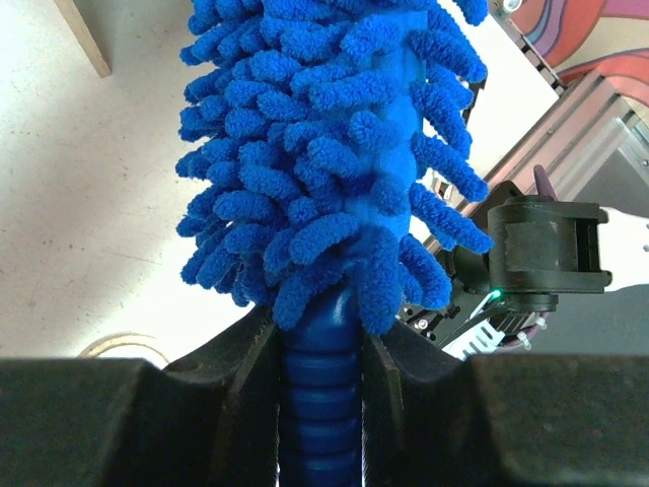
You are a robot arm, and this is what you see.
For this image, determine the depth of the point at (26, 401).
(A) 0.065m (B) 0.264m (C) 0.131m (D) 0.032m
(D) 0.032m
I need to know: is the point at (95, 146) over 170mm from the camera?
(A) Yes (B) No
(A) Yes
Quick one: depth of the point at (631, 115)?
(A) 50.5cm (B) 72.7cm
(A) 50.5cm
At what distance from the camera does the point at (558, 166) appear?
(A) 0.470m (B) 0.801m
(A) 0.470m
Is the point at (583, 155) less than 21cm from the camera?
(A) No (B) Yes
(A) No
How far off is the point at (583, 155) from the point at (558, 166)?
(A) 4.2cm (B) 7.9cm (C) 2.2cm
(A) 4.2cm
